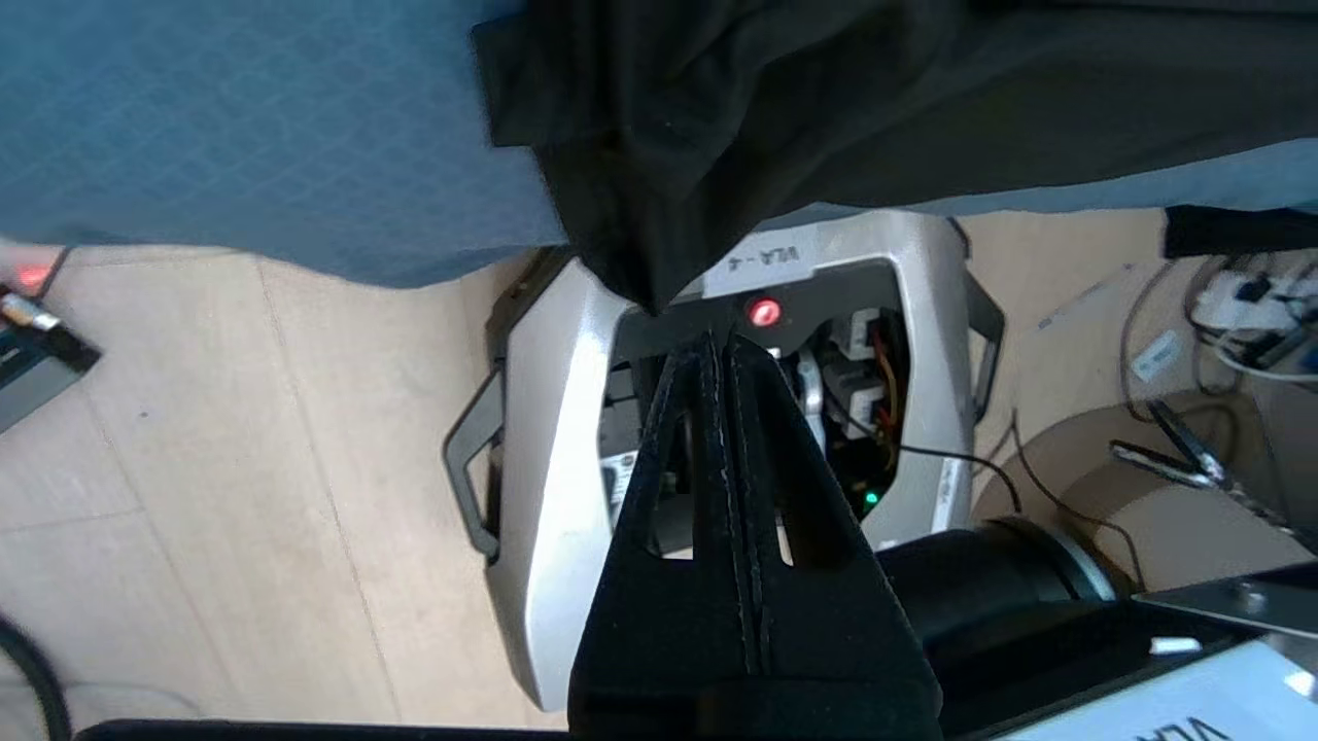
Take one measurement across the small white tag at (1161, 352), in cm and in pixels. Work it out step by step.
Physical size ~ 9.4 cm
Opposite edges: (1136, 376), (1178, 337)
Size in the image = sqrt((1178 - 1136)**2 + (376 - 337)**2) = 57 px
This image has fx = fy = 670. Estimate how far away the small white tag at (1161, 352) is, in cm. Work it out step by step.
Depth = focal length * physical size / size in the image = 670 * 9.4 / 57 = 110.5 cm
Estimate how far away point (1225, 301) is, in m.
1.085
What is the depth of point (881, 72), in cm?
14.8
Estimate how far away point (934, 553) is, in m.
0.404
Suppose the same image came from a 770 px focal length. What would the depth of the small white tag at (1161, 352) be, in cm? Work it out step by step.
Depth = focal length * physical size / size in the image = 770 * 9.4 / 57 = 127.0 cm
